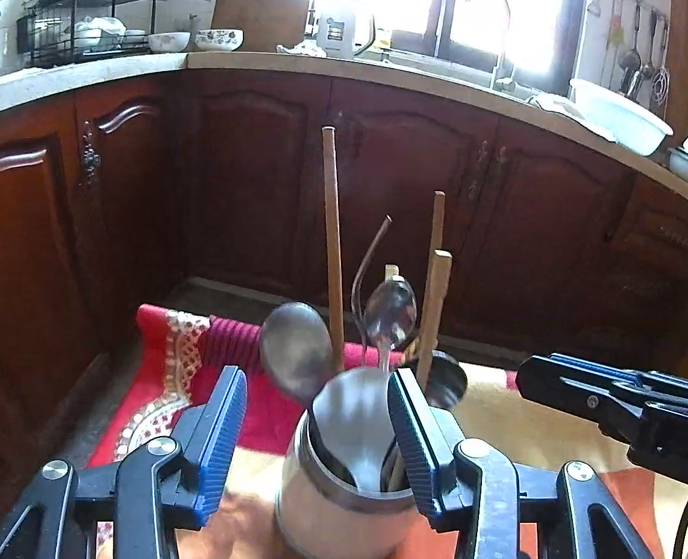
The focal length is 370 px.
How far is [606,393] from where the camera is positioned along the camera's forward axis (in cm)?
10.0

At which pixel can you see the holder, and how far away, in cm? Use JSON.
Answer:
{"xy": [338, 523], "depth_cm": 16.9}

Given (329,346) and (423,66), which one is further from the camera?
(423,66)

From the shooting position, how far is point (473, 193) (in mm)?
883

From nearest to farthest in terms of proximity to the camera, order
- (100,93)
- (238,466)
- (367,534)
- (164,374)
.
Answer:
(367,534) < (238,466) < (164,374) < (100,93)

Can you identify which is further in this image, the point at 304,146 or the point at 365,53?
the point at 365,53

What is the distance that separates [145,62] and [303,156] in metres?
0.458

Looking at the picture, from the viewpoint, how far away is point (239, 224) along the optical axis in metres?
1.038

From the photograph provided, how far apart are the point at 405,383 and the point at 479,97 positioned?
0.828 m

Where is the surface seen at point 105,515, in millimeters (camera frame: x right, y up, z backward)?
(-54, -55, -60)

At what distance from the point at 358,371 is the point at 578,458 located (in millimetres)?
294

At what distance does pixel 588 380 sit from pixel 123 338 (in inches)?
39.93

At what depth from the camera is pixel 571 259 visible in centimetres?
91.5

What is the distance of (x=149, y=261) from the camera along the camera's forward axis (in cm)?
92.7

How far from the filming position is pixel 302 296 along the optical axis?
3.806 feet

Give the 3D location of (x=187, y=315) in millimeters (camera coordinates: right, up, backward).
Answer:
(-152, -35, -339)

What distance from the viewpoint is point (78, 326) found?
2.165 ft

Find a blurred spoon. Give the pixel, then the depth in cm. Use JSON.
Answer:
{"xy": [296, 348], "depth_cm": 18.9}

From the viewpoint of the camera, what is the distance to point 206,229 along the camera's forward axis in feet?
3.478
